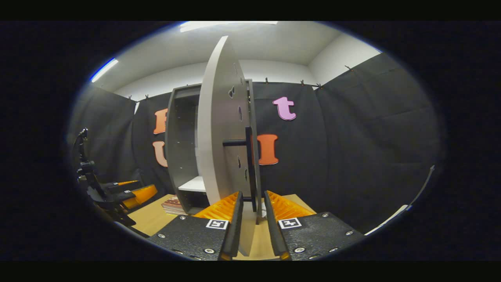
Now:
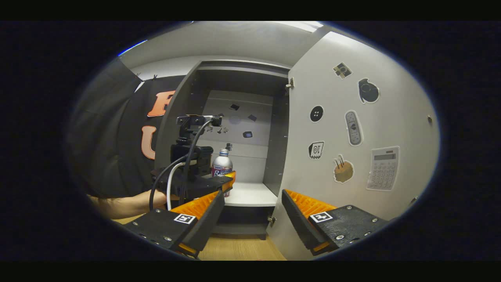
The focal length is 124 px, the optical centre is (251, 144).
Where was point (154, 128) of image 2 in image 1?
[162, 142]
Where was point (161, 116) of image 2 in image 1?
[164, 132]
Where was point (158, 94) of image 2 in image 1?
[156, 113]
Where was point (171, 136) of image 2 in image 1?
[174, 150]
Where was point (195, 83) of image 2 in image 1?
[180, 108]
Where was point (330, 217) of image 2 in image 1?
on the gripper
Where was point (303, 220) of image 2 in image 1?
on the gripper
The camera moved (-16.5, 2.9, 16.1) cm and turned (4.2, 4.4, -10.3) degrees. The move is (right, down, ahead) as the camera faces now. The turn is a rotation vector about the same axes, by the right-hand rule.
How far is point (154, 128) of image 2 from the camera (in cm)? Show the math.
Same point in image 1: (162, 142)
Lens distortion: too large to triangulate
Estimated depth ≈ 76.4 cm
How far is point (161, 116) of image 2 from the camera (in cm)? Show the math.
Same point in image 1: (164, 132)
Lens distortion: too large to triangulate
Estimated depth ≈ 78.2 cm
